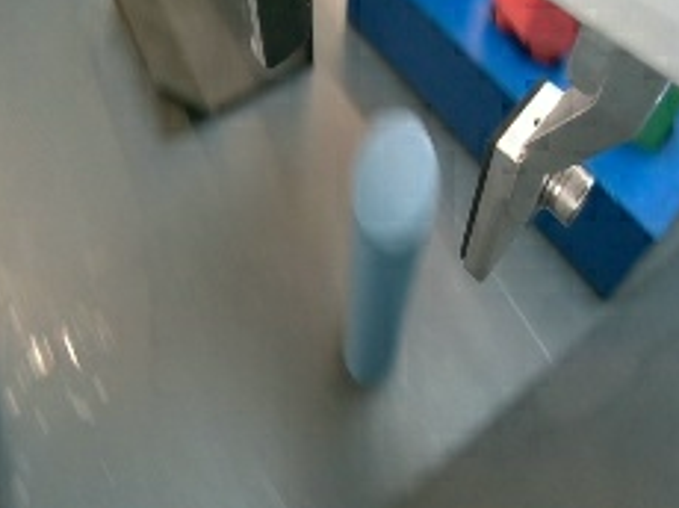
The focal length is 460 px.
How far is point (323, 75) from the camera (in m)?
0.32
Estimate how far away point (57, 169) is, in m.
0.28
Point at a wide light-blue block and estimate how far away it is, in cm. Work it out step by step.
Pixel: (397, 184)
Edge pixels: (353, 245), (421, 248)
Apparent size = sqrt((421 - 353)^2 + (248 - 245)^2) = 68 px
Physical size ≈ 2.3 cm
Distance = focal length * physical size / apparent size = 460 * 2.3 / 68 = 15.6 cm
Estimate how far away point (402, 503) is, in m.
0.20
